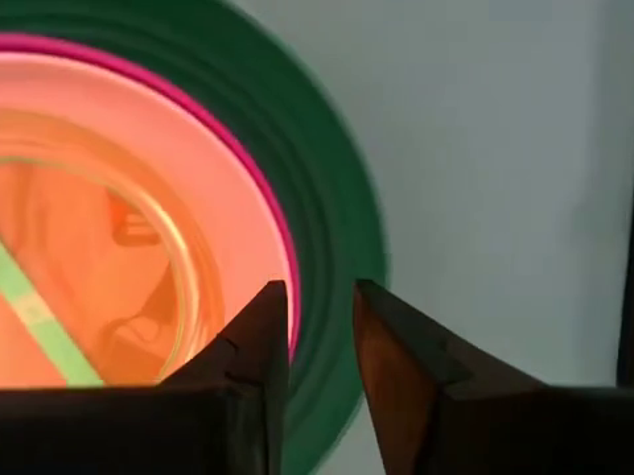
Need depth of the surface at column 201, row 301 from the camera.
A) 8.5 cm
B) 17.8 cm
C) 37.4 cm
D) 78.7 cm

B) 17.8 cm

Where along the depth axis is the surface at column 202, row 222, counting from the camera?
A) 56.1 cm
B) 102.1 cm
C) 30.8 cm
D) 16.9 cm

D) 16.9 cm

In this picture, how far from the camera is the surface at column 60, row 306?
A) 7.8 cm
B) 16.8 cm

B) 16.8 cm

Tell me how far into the scene the surface at column 329, row 129 sits, measured from the camera.
A) 7.2 cm
B) 11.1 cm
C) 4.7 cm
D) 17.0 cm

D) 17.0 cm

Is the surface at column 468, row 190 farther from the camera than the surface at column 411, row 403, or is it the other way around?
A) the surface at column 411, row 403
B) the surface at column 468, row 190

B) the surface at column 468, row 190

Tell me the distance from the viewpoint to the surface at column 85, row 283.
A) 33.3 cm
B) 16.9 cm

B) 16.9 cm

